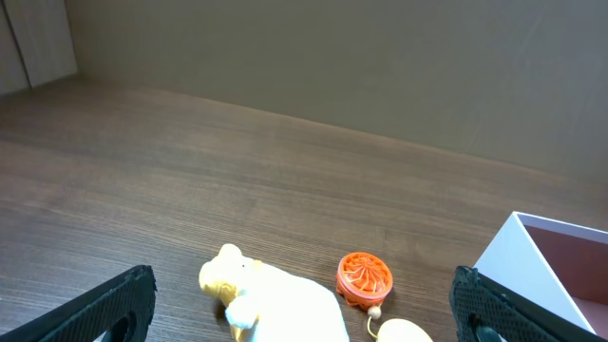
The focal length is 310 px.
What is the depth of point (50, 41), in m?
0.565
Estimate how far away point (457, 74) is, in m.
0.542
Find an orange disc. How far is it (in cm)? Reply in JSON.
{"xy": [364, 276], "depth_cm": 28.6}
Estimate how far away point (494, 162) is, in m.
0.604
